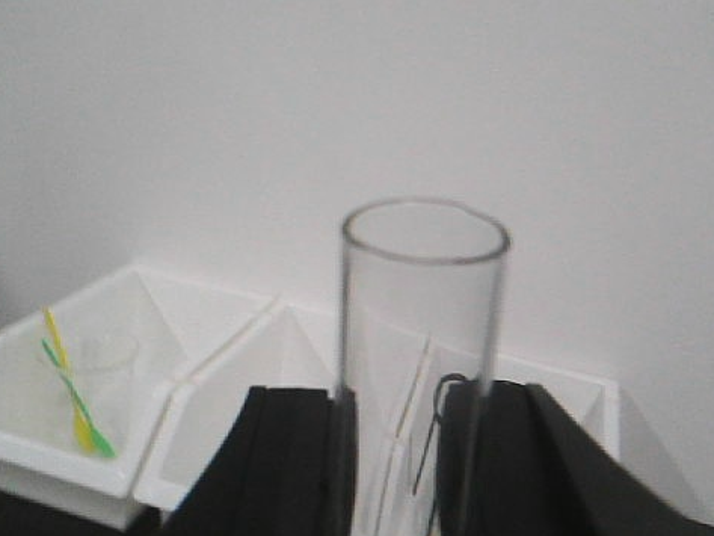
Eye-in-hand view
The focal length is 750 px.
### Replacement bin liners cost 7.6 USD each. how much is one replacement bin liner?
One replacement bin liner costs 7.6 USD.

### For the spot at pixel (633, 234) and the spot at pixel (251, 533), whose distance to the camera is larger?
the spot at pixel (633, 234)

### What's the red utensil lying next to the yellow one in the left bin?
The thin item beside the yellow one is green, not red.

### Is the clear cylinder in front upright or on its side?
Upright

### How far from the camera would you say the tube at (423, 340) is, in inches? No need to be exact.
4 inches

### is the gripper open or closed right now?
Partly closed, around a clear cylinder

